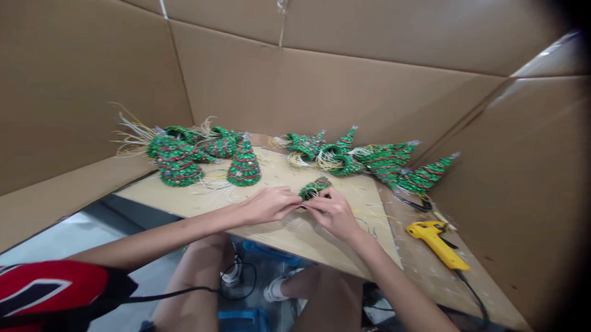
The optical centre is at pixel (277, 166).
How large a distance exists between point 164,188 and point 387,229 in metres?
0.586

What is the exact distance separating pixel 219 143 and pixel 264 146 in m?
0.213

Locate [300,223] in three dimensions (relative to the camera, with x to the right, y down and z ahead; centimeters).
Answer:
(5.5, 18.0, 34.6)

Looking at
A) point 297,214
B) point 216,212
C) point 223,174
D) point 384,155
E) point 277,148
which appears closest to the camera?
point 216,212

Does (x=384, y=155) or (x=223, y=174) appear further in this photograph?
(x=384, y=155)

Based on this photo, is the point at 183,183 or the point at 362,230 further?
the point at 183,183

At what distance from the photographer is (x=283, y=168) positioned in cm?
53.4

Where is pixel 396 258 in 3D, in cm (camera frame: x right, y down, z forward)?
(25.2, 25.9, 30.9)

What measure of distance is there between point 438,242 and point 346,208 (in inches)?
11.25

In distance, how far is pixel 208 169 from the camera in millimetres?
464

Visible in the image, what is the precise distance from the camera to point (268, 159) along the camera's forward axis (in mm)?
556

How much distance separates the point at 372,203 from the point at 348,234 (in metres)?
0.258

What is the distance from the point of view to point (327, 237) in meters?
0.324

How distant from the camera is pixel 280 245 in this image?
11.62 inches

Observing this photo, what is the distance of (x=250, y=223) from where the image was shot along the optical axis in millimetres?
240

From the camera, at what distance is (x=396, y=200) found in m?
0.470

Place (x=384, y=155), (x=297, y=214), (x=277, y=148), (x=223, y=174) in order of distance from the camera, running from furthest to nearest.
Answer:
(x=277, y=148) → (x=384, y=155) → (x=223, y=174) → (x=297, y=214)

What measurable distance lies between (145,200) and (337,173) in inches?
21.98

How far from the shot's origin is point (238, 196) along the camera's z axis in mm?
390

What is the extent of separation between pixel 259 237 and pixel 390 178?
19.61 inches

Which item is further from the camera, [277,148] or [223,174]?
[277,148]

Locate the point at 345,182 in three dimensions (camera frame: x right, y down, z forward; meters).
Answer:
(0.244, 0.077, 0.523)

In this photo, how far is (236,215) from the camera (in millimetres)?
235
